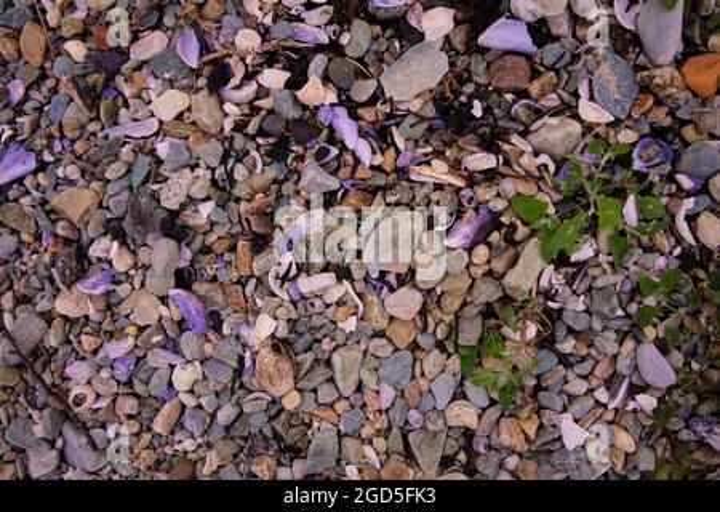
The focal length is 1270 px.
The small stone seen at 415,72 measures 24 mm across.
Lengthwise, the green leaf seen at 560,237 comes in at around 31 mm.
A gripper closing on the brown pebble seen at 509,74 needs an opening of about 21 mm.
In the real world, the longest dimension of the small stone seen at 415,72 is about 38 mm.
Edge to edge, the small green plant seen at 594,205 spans 76 mm.
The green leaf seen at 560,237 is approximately 18 mm in width.
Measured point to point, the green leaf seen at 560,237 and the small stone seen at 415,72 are 122 mm apart.
